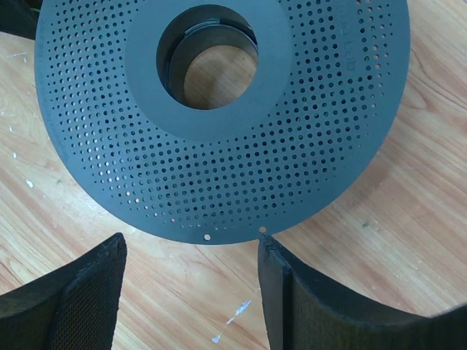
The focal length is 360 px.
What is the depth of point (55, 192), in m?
0.280
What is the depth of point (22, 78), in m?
0.278
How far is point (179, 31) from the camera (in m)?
0.199
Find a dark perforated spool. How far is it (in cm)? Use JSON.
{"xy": [206, 175], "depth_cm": 18.9}
